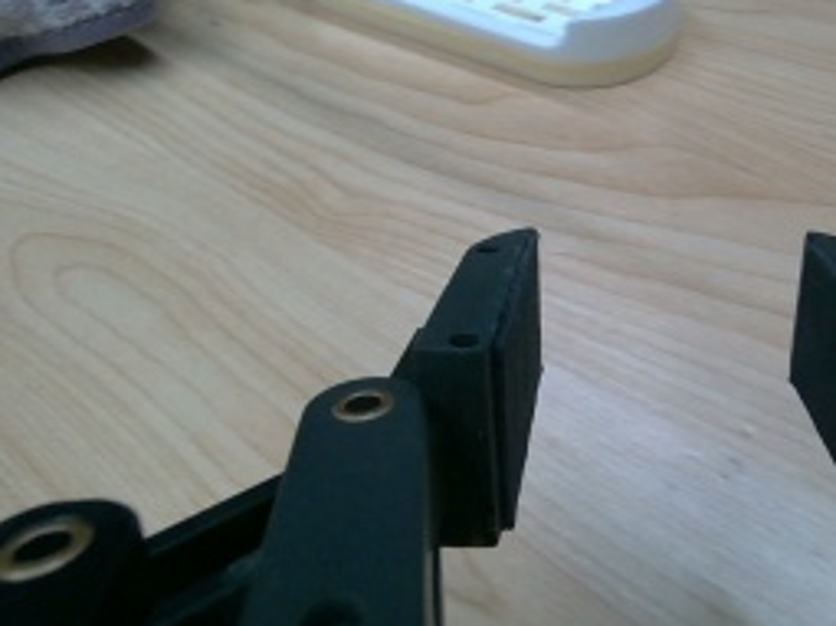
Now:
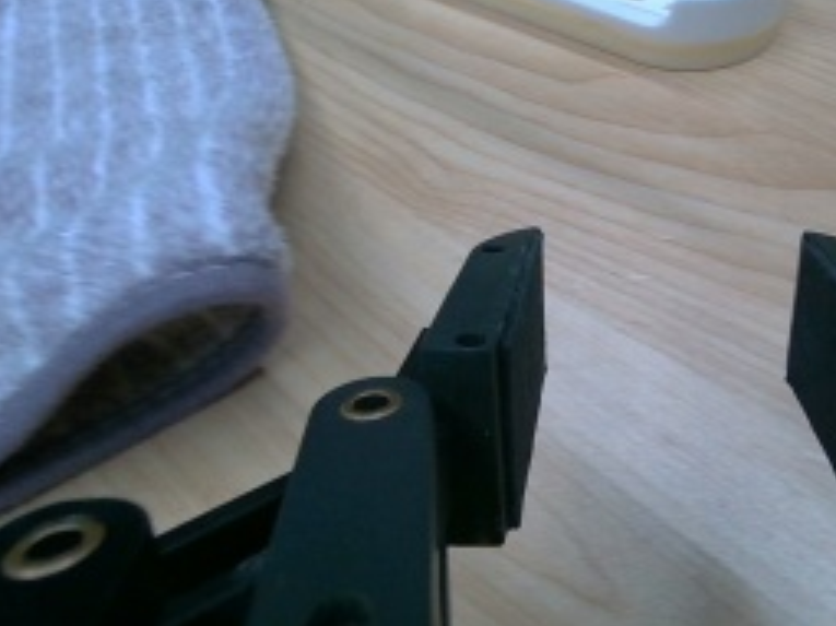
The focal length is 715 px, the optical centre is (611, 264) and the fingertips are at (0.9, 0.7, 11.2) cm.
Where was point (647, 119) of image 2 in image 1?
[545, 137]
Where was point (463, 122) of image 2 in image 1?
[366, 147]
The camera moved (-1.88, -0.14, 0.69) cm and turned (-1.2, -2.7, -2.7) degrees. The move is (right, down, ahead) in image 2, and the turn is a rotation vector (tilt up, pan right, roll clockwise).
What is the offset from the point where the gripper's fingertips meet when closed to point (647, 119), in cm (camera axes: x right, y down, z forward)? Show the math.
Same point in image 1: (545, 137)
Lens distortion: small
Without the rotation = (545, 137) rotated by (1.2, 2.7, 2.7) degrees = (585, 120)
Parallax in x = 585 − 647 = -62 px
Pixels from centre = 585 − 611 = -26 px
Depth = (focal length × move right − pixels from centre × move ahead) ÷ parallax = (715 × (-1.88) − (-26) × 0.69) ÷ (-62) = (-1344.2 − (-17.94)) ÷ (-62) = -1326.26 ÷ (-62) = 21.4 cm
Right of the camera = (x − centre x) × depth ÷ focal length = (647 − 611) × 21.4 ÷ 715 = 1.1 cm
Down from the camera = (y − centre y) × depth ÷ focal length = (119 − 264) × 21.4 ÷ 715 = -4.3 cm
Offset = (right, down, depth) − fingertips = (1.1, -4.3, 21.4) − (0.9, 0.7, 11.2) = (0.2, -5.0, 10.2) cm
Between the fingers? no
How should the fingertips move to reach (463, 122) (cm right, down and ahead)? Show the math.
Same point in image 1: (366, 147)
Lens distortion: small
Without the rotation = (366, 147) rotated by (1.2, 2.7, 2.7) degrees = (408, 123)
Parallax in x = 408 − 463 = -55 px
Pixels from centre = 408 − 611 = -203 px
Depth = (focal length × move right − pixels from centre × move ahead) ÷ parallax = (715 × (-1.88) − (-203) × 0.69) ÷ (-55) = (-1344.2 − (-140.07)) ÷ (-55) = -1204.13 ÷ (-55) = 21.9 cm
Right of the camera = (x − centre x) × depth ÷ focal length = (463 − 611) × 21.9 ÷ 715 = -4.5 cm
Down from the camera = (y − centre y) × depth ÷ focal length = (122 − 264) × 21.9 ÷ 715 = -4.3 cm
Offset = (right, down, depth) − fingertips = (-4.5, -4.3, 21.9) − (0.9, 0.7, 11.2) = (-5.4, -5.0, 10.7) cm
Between the fingers? no
